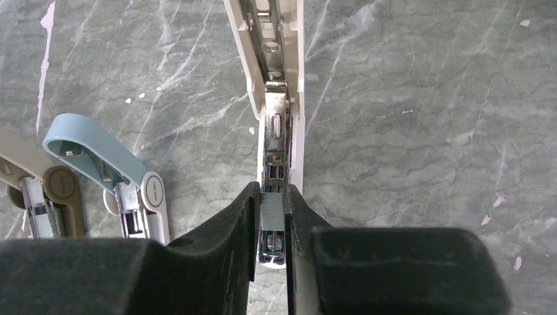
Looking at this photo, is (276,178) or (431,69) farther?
(431,69)

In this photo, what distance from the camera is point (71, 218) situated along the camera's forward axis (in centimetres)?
19.3

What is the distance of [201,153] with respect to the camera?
0.647ft

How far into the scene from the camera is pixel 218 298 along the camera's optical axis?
0.06 metres

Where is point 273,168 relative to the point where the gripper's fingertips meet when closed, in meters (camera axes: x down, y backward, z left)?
(-0.011, -0.011, 0.000)

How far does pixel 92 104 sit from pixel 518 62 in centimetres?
29.3

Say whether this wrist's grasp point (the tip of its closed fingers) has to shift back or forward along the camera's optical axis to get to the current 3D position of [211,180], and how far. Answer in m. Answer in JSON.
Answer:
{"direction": "forward", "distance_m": 0.046}

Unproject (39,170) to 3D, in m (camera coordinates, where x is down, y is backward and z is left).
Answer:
(0.009, -0.177, 0.154)

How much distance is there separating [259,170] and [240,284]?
104mm

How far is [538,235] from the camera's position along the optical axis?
17.6 cm

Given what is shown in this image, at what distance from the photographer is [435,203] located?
182mm

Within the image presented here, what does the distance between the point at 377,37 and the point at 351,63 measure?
24 mm

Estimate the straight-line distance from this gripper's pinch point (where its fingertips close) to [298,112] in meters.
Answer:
0.04

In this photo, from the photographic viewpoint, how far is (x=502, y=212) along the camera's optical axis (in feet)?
0.58

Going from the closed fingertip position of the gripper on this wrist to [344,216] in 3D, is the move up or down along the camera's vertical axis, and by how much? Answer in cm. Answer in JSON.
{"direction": "down", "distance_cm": 2.1}

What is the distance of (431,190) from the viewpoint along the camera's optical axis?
0.18 metres

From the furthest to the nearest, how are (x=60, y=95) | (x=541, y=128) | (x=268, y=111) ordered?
(x=60, y=95), (x=541, y=128), (x=268, y=111)

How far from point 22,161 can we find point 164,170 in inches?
3.11

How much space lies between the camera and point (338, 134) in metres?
0.19

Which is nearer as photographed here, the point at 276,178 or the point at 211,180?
the point at 276,178

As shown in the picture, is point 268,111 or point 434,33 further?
point 434,33

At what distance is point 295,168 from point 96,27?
0.602ft

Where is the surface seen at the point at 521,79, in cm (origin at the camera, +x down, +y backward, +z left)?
(-4.9, -18.2, -15.4)

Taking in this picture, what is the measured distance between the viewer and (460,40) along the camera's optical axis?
186 millimetres

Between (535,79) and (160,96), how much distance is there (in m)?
0.25

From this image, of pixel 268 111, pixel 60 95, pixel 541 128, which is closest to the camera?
pixel 268 111

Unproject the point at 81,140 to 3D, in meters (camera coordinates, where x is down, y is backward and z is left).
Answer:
(-0.008, -0.134, 0.096)
